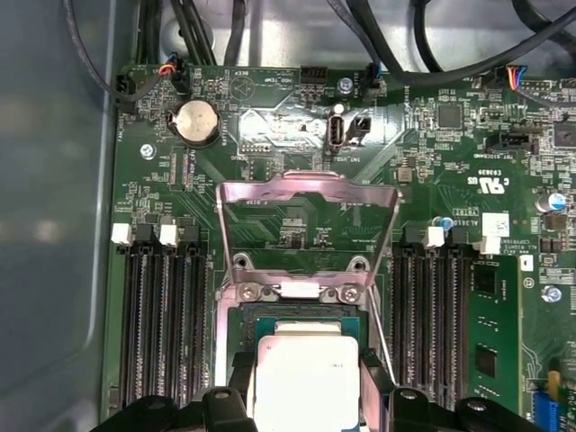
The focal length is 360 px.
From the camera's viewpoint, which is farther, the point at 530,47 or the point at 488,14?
the point at 488,14

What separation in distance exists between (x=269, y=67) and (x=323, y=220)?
80 mm

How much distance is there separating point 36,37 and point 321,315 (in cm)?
14.8

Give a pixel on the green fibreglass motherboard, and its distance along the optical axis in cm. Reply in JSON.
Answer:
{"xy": [162, 181], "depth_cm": 17.1}

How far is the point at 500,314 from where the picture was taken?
14.4 centimetres

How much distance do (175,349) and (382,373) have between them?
0.09 metres

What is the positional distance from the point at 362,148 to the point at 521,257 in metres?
0.09

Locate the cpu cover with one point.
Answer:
[309, 190]

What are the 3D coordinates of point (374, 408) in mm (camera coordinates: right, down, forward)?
(30, 64, 119)

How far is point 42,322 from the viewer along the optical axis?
0.13m

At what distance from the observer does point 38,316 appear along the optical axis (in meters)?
0.12

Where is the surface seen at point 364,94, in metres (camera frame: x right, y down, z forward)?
(0.038, -0.060, 0.171)

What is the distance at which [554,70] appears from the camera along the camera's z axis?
0.618 ft

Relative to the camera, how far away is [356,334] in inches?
6.06

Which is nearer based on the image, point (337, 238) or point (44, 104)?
point (44, 104)

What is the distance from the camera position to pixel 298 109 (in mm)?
174

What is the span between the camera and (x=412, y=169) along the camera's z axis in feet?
0.57

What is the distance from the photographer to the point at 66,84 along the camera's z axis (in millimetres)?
134
